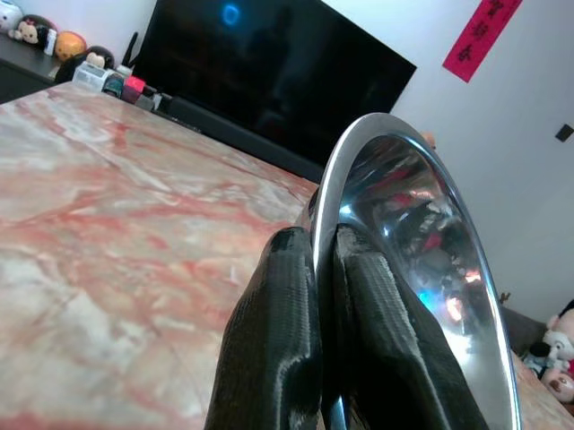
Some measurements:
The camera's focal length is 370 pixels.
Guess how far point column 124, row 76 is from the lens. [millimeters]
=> 1365
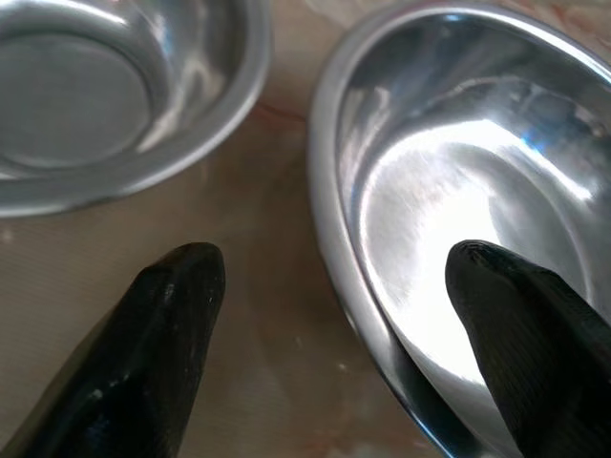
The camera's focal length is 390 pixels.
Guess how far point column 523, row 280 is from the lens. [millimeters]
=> 75
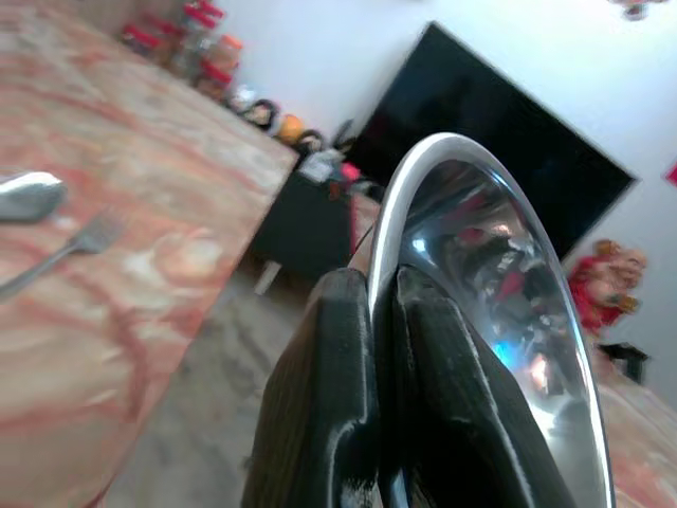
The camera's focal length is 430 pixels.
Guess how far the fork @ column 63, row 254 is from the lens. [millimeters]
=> 298
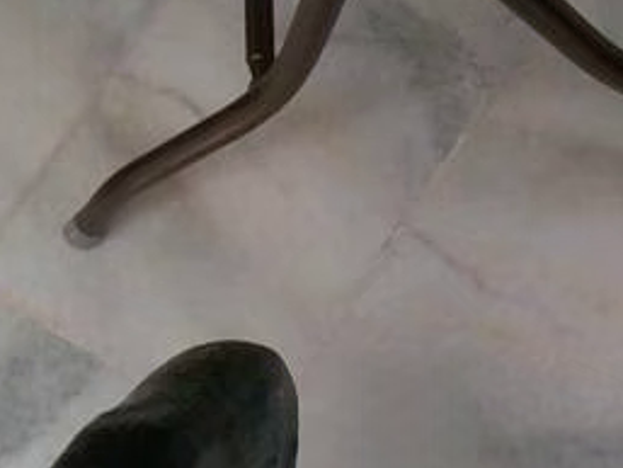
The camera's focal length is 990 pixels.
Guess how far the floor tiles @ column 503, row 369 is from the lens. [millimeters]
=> 666
